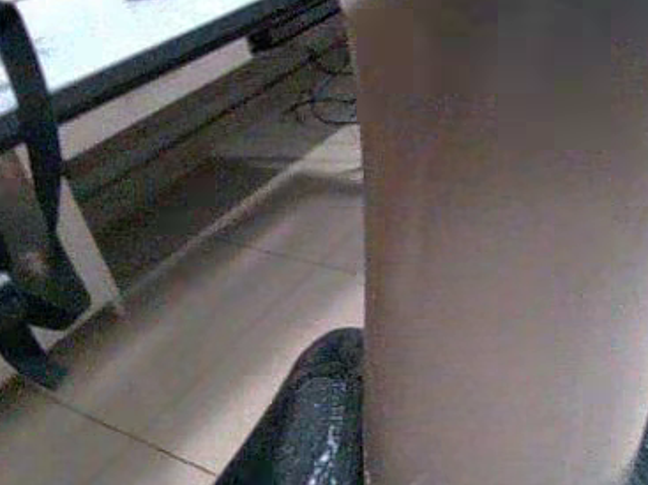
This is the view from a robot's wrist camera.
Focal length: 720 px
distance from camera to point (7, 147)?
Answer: Its depth is about 53.1 cm.
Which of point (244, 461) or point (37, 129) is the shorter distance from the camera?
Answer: It's point (244, 461).
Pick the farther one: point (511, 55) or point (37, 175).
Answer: Farther: point (37, 175)
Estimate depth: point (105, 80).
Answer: 56.3 cm or so.
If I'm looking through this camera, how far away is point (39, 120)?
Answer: I'd say 53.0 cm.
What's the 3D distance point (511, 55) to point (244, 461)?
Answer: 4.1 cm or so.
